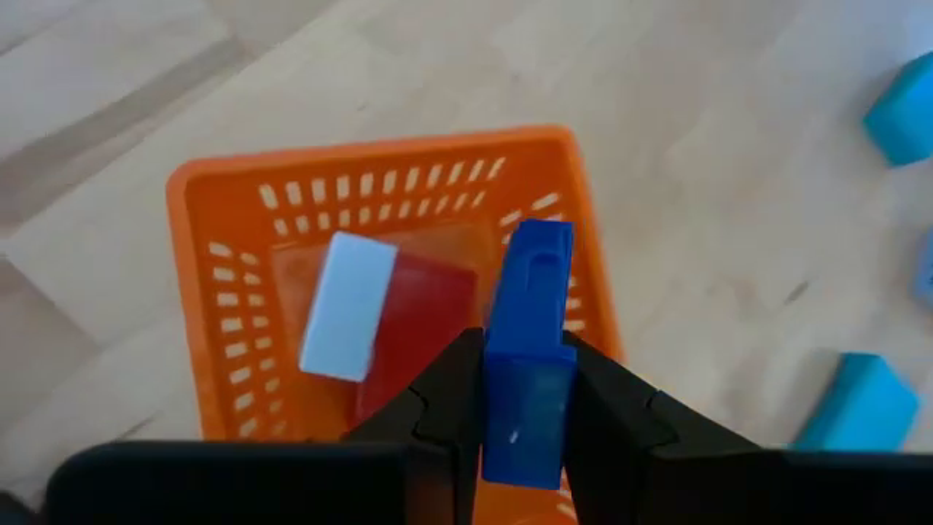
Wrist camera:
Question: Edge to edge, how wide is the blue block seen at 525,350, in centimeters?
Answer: 1.6 centimeters wide.

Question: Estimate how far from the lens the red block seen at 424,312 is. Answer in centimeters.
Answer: Somewhere near 15.8 centimeters.

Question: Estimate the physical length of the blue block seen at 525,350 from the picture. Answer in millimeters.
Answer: I'd guess 51 millimeters.

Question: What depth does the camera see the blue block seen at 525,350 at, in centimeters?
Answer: 8.2 centimeters, roughly.

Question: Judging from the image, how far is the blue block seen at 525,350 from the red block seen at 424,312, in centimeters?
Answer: Looks like 7.9 centimeters.

